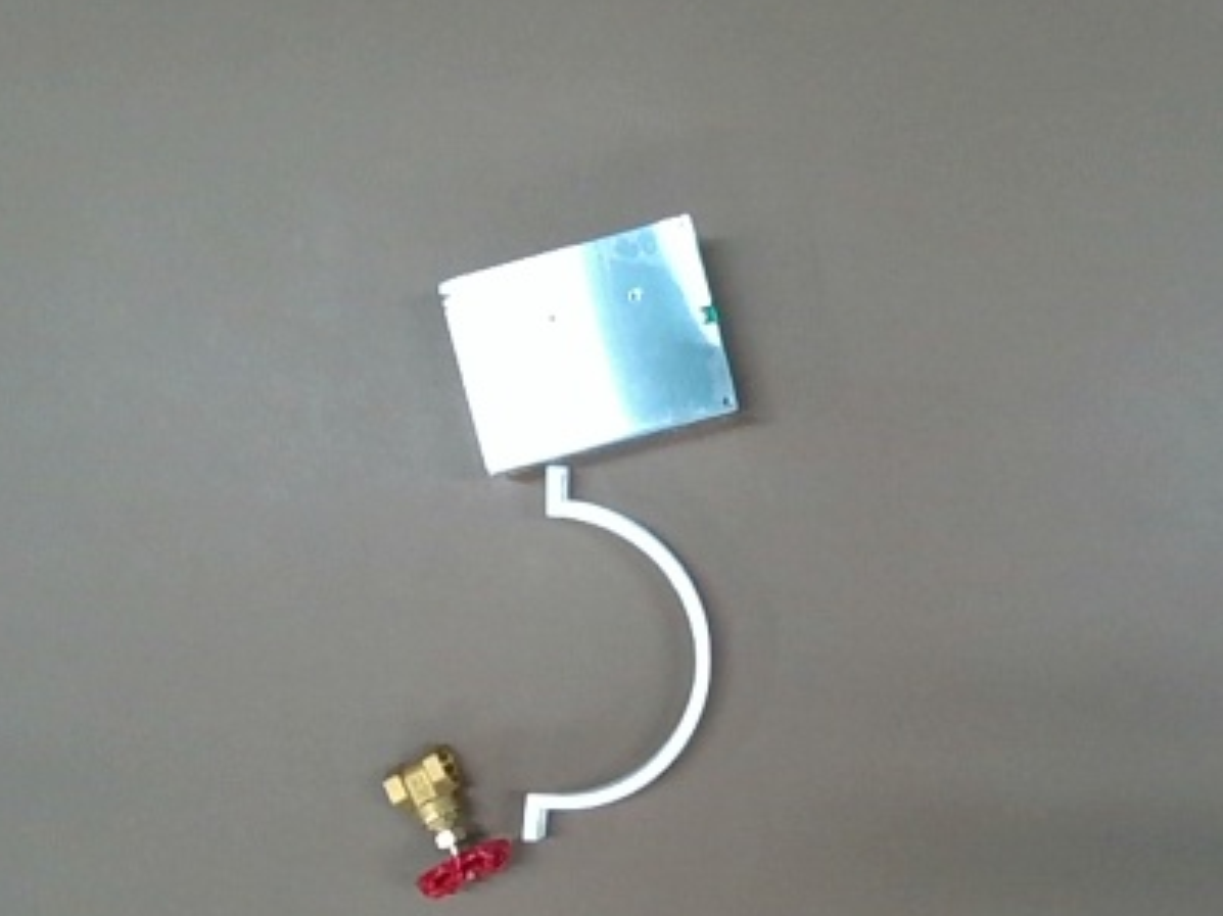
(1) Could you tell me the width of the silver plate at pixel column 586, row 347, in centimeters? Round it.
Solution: 13 centimeters
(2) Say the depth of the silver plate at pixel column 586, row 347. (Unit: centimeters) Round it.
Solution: 59 centimeters
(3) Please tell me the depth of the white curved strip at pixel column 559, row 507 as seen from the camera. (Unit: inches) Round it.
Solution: 24 inches
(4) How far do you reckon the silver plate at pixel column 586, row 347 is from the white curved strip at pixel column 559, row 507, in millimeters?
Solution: 83 millimeters
